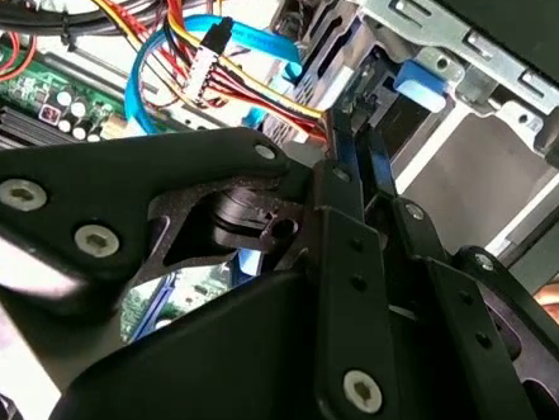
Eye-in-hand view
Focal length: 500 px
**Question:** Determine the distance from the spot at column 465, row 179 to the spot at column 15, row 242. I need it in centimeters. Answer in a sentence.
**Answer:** The 3D distance between the spot at column 465, row 179 and the spot at column 15, row 242 comes to 21.9 centimeters.

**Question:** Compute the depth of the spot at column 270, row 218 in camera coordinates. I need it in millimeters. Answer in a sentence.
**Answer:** The spot at column 270, row 218 sits 116 millimeters from the camera.

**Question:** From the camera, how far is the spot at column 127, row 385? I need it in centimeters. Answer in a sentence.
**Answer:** The z-distance from the camera to the spot at column 127, row 385 is 6.3 centimeters.

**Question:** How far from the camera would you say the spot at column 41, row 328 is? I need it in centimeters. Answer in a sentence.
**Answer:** Along the camera's viewing axis, the spot at column 41, row 328 is 7.1 centimeters out.

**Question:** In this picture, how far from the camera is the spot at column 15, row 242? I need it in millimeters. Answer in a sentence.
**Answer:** The spot at column 15, row 242 appears at a camera distance of 68 millimeters.

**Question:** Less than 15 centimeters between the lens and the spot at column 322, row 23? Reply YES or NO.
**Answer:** NO

